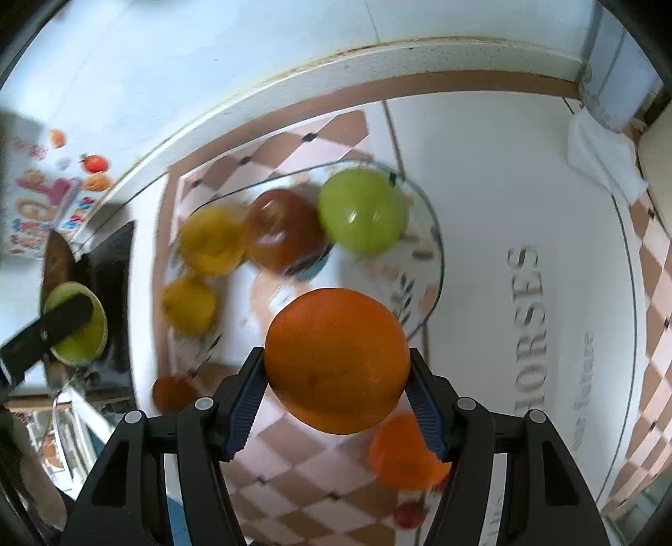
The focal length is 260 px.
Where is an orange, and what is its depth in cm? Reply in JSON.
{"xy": [337, 359], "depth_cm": 9.2}
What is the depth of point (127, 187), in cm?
33.6
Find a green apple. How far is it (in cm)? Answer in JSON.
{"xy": [360, 209], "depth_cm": 15.3}
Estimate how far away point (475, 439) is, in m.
0.05
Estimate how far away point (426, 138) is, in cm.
20.0
